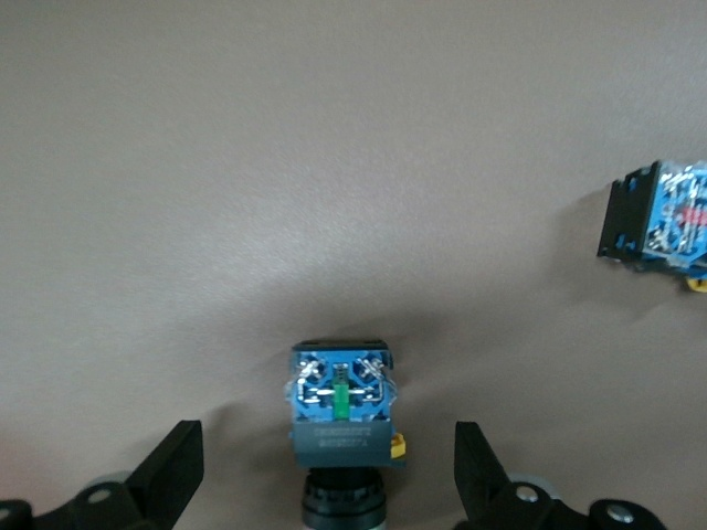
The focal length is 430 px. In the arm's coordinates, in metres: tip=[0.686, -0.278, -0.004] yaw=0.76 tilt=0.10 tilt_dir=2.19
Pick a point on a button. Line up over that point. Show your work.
Button: at (340, 424)
Going straight down, the gripper lands at: (330, 431)
Offset right in the picture ≈ 0.005 m
Offset up in the picture ≈ 0.009 m
Picture right, in the arm's axes = (cos(yaw), sin(yaw)) = (cos(0.76), sin(0.76)) = (0.725, 0.689)
Picture up, in the arm's axes = (-sin(yaw), cos(yaw)) = (-0.689, 0.725)
Move = offset right · picture right + offset up · picture up = 0.005 · (0.725, 0.689) + 0.009 · (-0.689, 0.725) = (-0.003, 0.010) m
Target = tip + move = (0.686, -0.278) + (-0.003, 0.010) = (0.683, -0.268) m
Length of the move = √((-0.003)² + 0.010²) = 0.010 m
Lined up to begin with (within 0.02 m)? 0.010 < 0.02, so yes
